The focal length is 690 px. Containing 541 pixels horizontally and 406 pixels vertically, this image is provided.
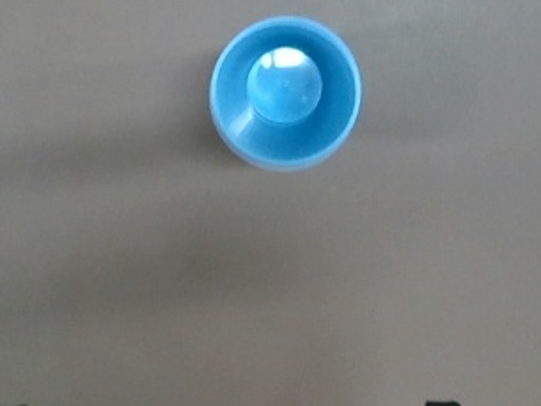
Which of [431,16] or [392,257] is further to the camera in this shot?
[392,257]

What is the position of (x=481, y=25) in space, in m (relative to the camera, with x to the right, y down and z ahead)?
(0.144, -0.121, 0.462)

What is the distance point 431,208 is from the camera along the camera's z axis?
490 millimetres

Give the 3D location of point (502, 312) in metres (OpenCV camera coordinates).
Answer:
(0.170, 0.080, 0.505)

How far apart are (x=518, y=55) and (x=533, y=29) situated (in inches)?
0.79

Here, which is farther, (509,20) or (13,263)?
(13,263)

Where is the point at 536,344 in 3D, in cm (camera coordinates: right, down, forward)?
(19.6, 10.5, 50.9)

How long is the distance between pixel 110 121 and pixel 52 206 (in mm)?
76

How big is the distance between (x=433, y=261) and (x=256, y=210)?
133 millimetres

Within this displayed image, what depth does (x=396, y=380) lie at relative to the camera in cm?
51.7

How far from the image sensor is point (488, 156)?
0.481 metres

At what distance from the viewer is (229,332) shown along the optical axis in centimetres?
51.2

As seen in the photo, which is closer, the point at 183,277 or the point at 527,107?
the point at 527,107

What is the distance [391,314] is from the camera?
19.96 inches

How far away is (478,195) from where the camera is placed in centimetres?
48.7

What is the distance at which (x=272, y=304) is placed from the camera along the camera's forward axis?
0.507 metres

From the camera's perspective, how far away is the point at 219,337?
513 millimetres

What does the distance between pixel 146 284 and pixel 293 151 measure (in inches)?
6.69

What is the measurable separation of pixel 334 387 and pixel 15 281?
24.9 centimetres

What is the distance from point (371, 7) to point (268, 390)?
28.9 cm

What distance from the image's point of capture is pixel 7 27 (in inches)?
18.43
